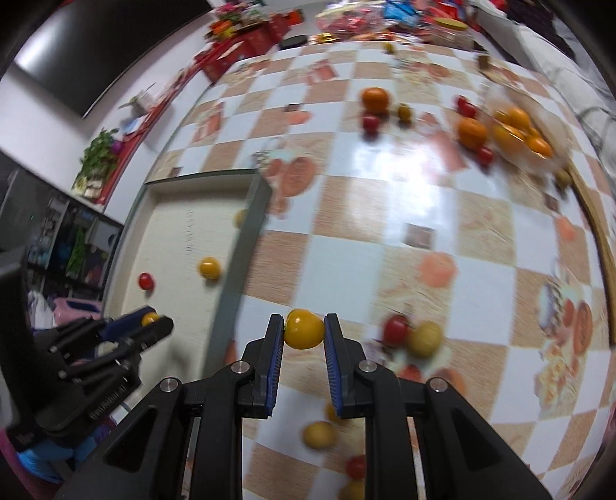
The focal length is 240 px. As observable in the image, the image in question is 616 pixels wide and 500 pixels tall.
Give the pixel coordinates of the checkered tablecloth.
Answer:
[345,253]

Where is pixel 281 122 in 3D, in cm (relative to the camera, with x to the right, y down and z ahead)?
(-2.8, -18.6, 27.6)

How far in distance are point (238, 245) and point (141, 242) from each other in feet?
0.676

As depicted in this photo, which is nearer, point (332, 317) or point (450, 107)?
point (332, 317)

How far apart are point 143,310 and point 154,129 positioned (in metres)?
1.663

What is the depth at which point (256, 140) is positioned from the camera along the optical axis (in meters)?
0.279

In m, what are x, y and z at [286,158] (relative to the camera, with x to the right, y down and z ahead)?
(-0.018, -0.118, 0.251)

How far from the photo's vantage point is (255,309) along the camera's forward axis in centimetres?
20.5

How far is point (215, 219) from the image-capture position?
0.814 ft

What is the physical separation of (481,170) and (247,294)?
10.30 inches

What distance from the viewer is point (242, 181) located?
23.4 centimetres

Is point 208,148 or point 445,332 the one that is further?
point 208,148

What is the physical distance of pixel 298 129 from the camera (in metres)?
0.261

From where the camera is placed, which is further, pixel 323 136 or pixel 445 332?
pixel 323 136

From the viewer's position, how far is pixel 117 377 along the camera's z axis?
0.096 m

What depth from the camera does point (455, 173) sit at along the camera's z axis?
0.182 metres

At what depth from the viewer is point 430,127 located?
8.07 inches

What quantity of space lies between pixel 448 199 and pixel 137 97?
1.948 meters
